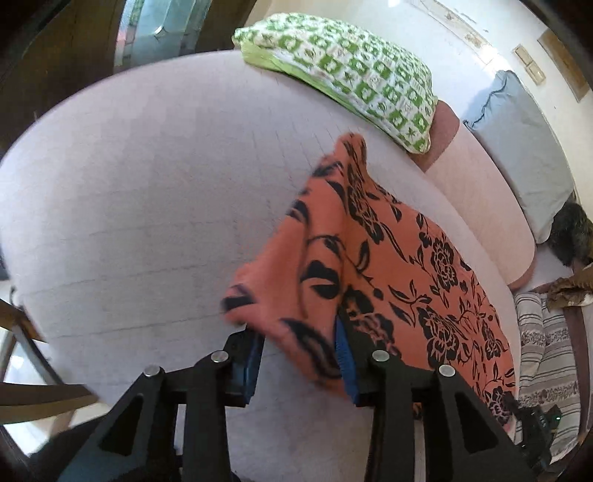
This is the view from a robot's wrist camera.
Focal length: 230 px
Measured from the camera, the closer of the point at (x=153, y=88) and the point at (x=415, y=138) is the point at (x=153, y=88).
The z-distance from the camera to the point at (x=277, y=438) is 0.112 m.
Of the point at (x=257, y=361) and the point at (x=194, y=287), nearest the camera position is the point at (x=257, y=361).
The camera is separated from the point at (x=283, y=177) by 0.224 m.
